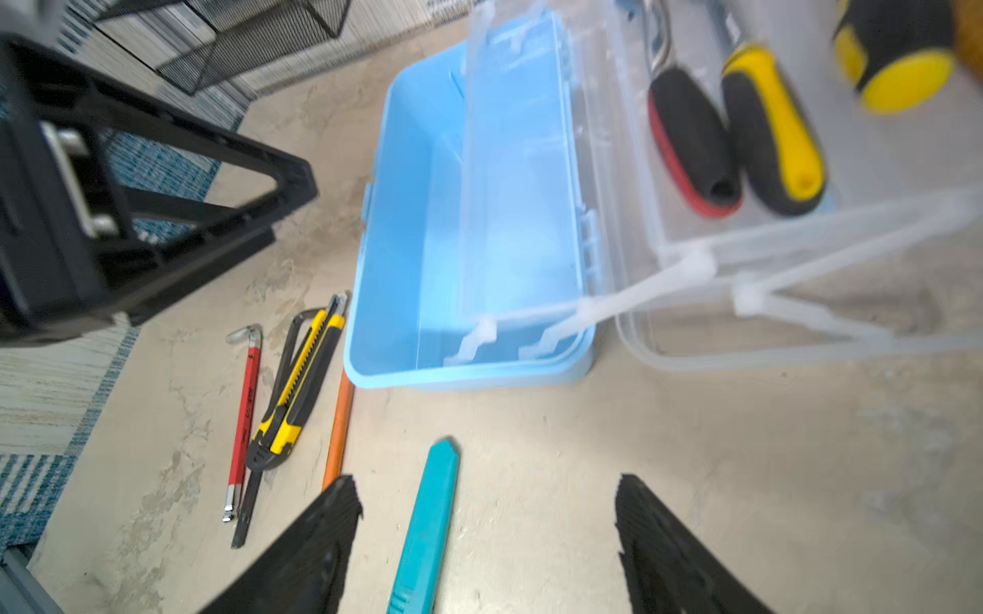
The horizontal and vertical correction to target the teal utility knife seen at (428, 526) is 1 inch left and 5 inches down.
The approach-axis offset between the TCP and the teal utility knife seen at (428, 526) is 3 inches.
